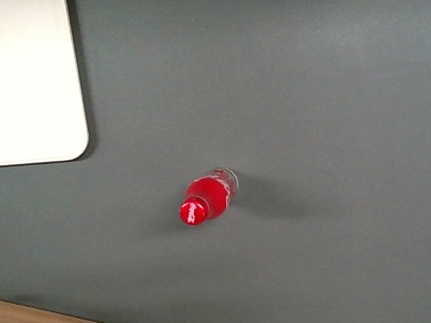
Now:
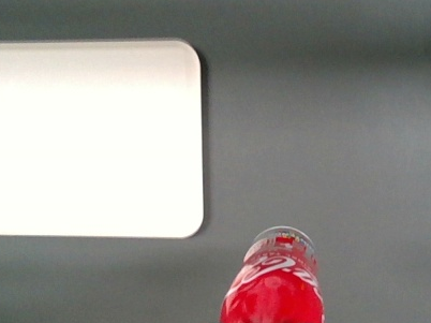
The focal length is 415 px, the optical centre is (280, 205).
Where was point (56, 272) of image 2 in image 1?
out of view
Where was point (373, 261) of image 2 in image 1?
[261, 167]
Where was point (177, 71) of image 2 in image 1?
out of view
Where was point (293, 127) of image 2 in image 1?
[165, 38]
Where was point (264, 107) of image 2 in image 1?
[134, 20]
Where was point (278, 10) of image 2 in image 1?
out of view
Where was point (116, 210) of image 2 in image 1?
[1, 139]
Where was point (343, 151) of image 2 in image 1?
[218, 59]
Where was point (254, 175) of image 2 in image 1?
[133, 91]
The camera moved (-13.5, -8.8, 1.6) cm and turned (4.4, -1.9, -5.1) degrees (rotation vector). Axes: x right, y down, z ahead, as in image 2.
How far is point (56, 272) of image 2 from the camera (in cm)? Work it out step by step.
Same point in image 1: out of view, so can't triangulate
Depth ≈ 59.4 cm
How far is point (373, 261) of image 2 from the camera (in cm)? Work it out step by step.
Same point in image 1: (261, 167)
Lens distortion: small
Corrected for the turn = (261, 167) rotated by (-4.4, 1.9, 5.1) degrees = (277, 198)
Shift in x = 277 - 373 = -96 px
Pixels from centre = 277 - 280 = -3 px
Depth = (focal length · move right - pixels from centre · move ahead) / shift = (415 · (-13.5) - (-3) · 1.6) / (-96) = (-5602.5 - (-4.8)) / (-96) = -5597.7 / (-96) = 58.3 cm
